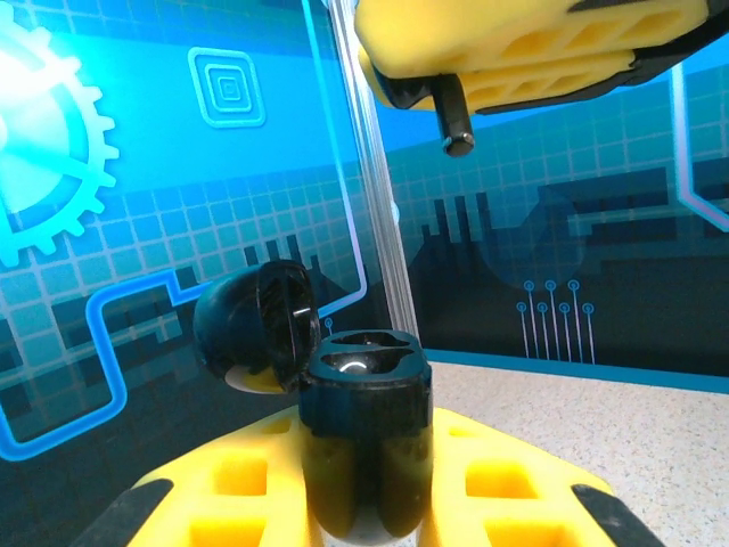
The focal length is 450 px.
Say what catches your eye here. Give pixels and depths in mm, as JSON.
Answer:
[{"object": "black earbud", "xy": [457, 123], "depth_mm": 85}, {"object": "glossy black charging case", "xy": [365, 382], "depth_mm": 60}]

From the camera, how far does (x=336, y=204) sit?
82.9cm

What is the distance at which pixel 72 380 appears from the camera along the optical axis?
504 millimetres

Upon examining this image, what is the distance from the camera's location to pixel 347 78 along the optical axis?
84.1cm

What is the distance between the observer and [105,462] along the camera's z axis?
52.4cm

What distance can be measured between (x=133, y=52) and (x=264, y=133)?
0.211m

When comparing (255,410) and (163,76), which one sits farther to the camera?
(255,410)

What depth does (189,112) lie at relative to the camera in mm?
623

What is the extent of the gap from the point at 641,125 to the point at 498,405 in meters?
0.437

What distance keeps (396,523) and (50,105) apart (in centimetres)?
61.1

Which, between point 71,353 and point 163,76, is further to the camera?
point 163,76

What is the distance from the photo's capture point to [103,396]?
52.7 cm

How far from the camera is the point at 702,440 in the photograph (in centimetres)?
48.9

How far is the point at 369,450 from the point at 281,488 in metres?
0.013

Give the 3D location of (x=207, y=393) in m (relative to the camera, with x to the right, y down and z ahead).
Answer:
(-0.222, 0.171, 0.626)

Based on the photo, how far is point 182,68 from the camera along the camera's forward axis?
2.024ft

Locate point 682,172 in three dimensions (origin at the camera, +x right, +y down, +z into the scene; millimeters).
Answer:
(423, -133, 582)

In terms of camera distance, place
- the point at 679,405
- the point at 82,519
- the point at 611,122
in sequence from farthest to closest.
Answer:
the point at 611,122 → the point at 679,405 → the point at 82,519
